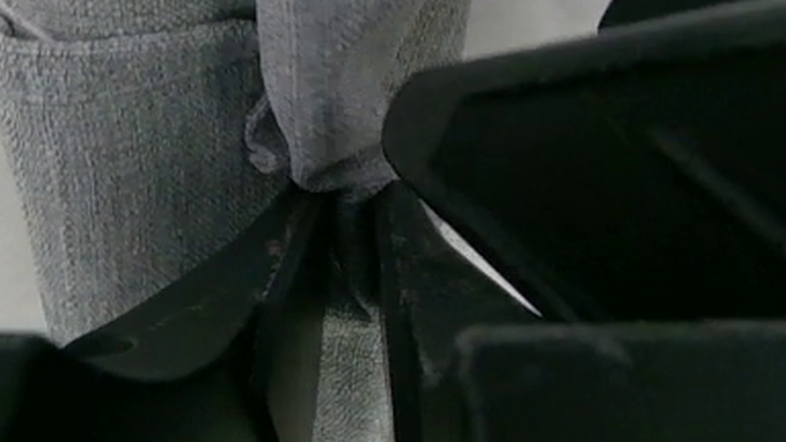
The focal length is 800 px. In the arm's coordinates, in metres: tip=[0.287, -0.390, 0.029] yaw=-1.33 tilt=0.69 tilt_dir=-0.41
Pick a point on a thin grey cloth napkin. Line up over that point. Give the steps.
Thin grey cloth napkin: at (195, 72)
Spot straight below the gripper: (351, 190)
Gap right in the picture: about -0.026 m
Gap up in the picture: about 0.027 m
Picture right, in the arm's axes = (cos(yaw), sin(yaw)) = (cos(-1.33), sin(-1.33)) = (0.238, -0.971)
Picture up, in the arm's axes = (-sin(yaw), cos(yaw)) = (0.971, 0.238)
Move = gap right * picture right + gap up * picture up = -0.026 * (0.238, -0.971) + 0.027 * (0.971, 0.238) = (0.020, 0.032) m
Goal = tip + move = (0.287, -0.390) + (0.020, 0.032) = (0.307, -0.358) m
Distance to move = sqrt(0.020^2 + 0.032^2) = 0.038 m
Lined up already (within 0.02 m)? 0.038 >= 0.02, so no
